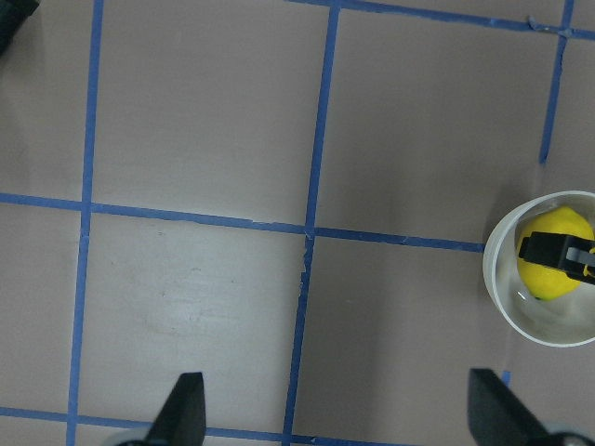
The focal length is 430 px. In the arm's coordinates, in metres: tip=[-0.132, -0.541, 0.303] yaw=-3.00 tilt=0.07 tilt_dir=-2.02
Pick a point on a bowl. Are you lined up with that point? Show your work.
Bowl: pixel (562, 321)
Spot straight below the gripper: (302, 261)
Offset right in the picture ≈ 0.271 m
Offset up in the picture ≈ -0.065 m
Picture right, in the arm's axes = (cos(yaw), sin(yaw)) = (cos(-3.00), sin(-3.00)) = (-0.990, -0.141)
Picture up, in the arm's axes = (-sin(yaw), cos(yaw)) = (0.141, -0.990)
Move = offset right × picture right + offset up × picture up = 0.271 × (-0.990, -0.141) + (-0.065) × (0.141, -0.990) = (-0.277, 0.026) m
Target = tip + move = (-0.132, -0.541) + (-0.277, 0.026) = (-0.409, -0.515) m
Length of the move = √((-0.277)² + 0.026²) = 0.278 m
Lined up (within 0.02 m)? 0.278 ≥ 0.02, so no
